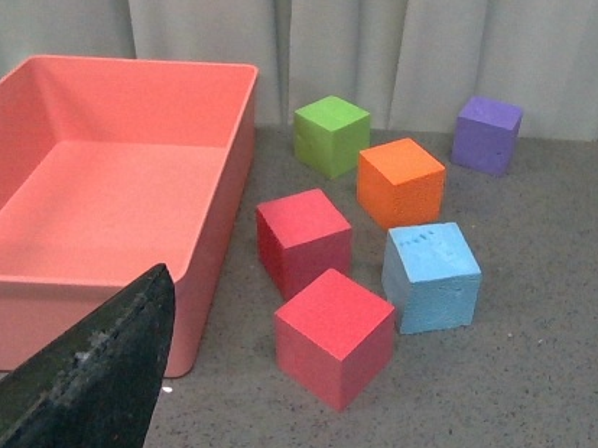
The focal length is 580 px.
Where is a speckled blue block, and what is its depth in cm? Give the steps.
Location: (431, 278)
Endpoints: (426, 224), (436, 328)
Apparent size = √((436 - 426)² + (328 - 224)²) = 104 px
Real size ≈ 8.1 cm
Depth = focal length × real size / apparent size = 580 × 8.1 / 104 = 45.2 cm
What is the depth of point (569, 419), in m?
0.40
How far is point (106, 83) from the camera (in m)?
0.62
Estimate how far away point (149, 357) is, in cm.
8.8
